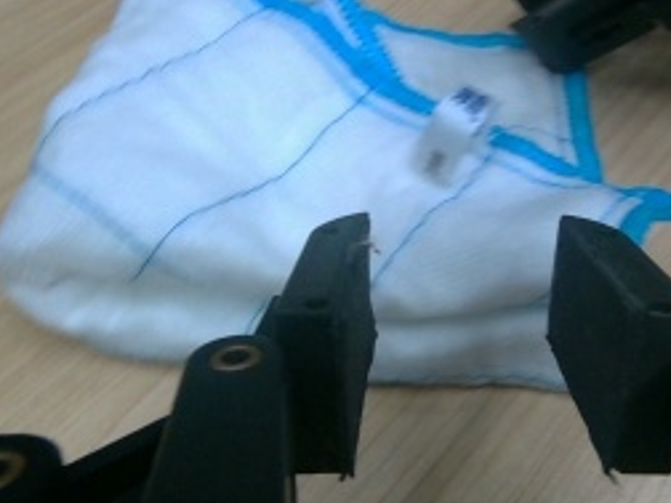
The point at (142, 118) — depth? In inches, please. Somewhere near 6.3 inches.
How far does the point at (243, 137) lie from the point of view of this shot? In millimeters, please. Close to 163 millimeters.
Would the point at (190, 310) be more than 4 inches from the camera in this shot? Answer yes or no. yes
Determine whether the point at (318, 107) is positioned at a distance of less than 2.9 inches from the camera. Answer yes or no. no
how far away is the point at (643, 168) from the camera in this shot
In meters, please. 0.167 meters, roughly.
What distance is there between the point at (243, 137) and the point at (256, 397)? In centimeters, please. Roughly 11.0 centimeters in a straight line.
